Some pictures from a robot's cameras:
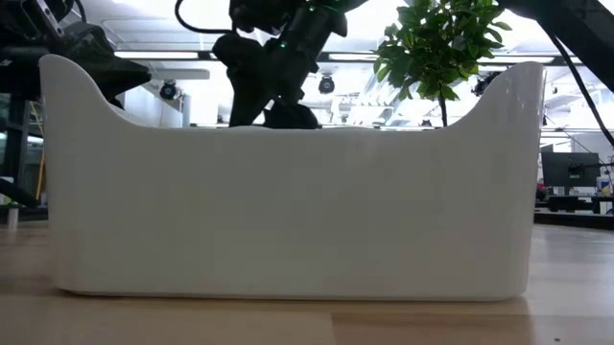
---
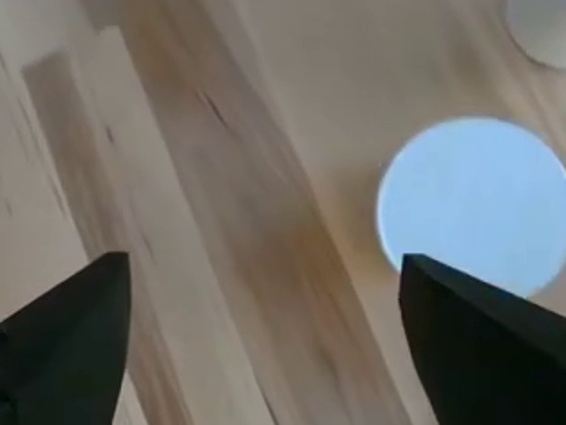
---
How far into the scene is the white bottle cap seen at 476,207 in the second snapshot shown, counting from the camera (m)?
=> 0.137m.
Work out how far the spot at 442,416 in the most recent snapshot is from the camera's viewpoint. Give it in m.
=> 0.096m.
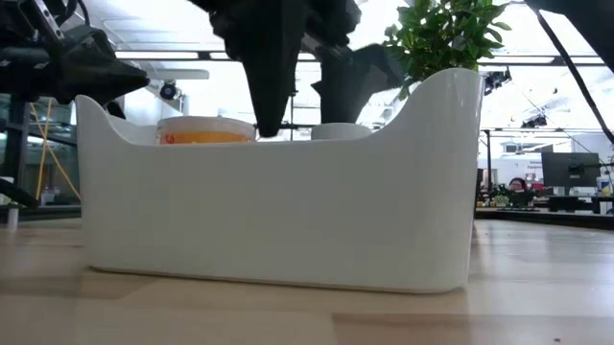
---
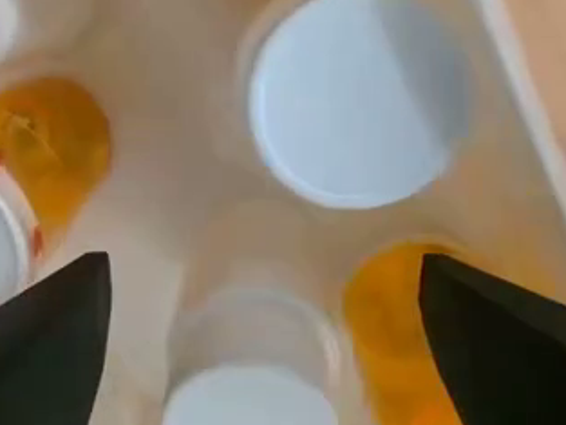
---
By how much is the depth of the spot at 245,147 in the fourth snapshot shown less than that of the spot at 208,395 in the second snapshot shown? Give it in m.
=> 0.040m.
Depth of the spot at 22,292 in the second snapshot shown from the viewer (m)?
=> 0.219m.
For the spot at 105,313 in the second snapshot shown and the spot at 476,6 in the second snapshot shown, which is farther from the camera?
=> The spot at 476,6 in the second snapshot shown.
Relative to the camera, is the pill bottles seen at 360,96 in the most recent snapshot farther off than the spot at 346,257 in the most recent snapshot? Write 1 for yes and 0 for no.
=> 0
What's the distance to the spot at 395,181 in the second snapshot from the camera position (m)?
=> 0.140m.
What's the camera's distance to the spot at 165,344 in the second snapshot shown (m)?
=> 0.214m.
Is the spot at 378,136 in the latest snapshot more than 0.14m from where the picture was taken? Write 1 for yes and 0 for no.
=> 0
